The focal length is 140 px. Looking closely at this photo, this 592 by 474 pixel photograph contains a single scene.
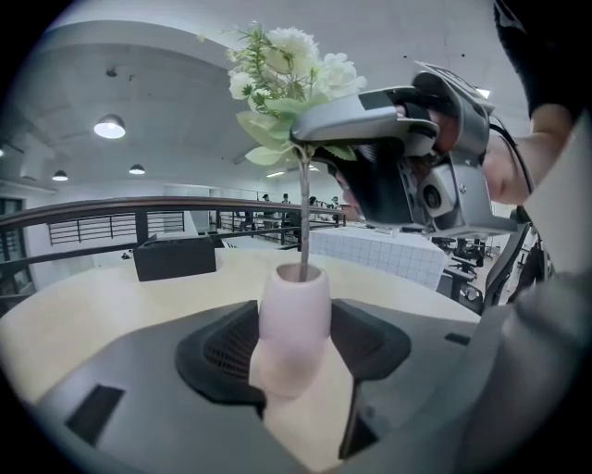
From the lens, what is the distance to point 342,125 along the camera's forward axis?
0.074 metres

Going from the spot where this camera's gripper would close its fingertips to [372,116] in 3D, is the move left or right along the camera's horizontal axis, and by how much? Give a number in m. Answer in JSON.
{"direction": "right", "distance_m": 0.039}

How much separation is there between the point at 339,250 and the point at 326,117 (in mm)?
1048

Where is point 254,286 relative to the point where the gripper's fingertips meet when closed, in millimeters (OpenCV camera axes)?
(-101, 59, 185)

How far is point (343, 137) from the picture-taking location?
8.4 cm

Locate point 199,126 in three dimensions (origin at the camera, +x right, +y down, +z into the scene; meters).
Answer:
(-2.563, -2.907, 2.669)

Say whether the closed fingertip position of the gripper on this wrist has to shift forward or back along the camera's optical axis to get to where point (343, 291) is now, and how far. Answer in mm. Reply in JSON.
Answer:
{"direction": "forward", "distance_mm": 179}

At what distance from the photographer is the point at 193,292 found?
23.9 cm

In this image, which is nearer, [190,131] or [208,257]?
[208,257]

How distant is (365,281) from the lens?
1.083 ft

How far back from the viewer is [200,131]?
9.543ft

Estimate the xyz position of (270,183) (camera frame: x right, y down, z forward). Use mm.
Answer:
(-987, -2006, 5098)

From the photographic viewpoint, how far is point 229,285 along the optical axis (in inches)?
11.24

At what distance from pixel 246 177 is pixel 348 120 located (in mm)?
5784

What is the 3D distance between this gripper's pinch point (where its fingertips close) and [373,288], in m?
0.266

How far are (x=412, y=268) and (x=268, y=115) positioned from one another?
105.7cm

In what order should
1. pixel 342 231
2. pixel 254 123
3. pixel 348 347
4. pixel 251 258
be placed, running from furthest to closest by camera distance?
pixel 342 231 → pixel 251 258 → pixel 254 123 → pixel 348 347

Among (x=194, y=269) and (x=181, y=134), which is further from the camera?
(x=181, y=134)

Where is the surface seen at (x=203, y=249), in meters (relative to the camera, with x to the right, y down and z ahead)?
(-0.243, 0.035, 0.327)

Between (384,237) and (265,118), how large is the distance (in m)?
1.181

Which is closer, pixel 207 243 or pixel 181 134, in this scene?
pixel 207 243

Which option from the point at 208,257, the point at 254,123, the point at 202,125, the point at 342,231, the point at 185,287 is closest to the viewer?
the point at 254,123

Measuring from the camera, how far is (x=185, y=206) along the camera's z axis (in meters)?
0.612

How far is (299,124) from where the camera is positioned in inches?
3.42

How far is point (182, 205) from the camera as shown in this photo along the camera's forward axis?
1.961 ft

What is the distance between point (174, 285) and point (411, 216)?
1.371ft

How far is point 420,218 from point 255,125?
16.3 centimetres
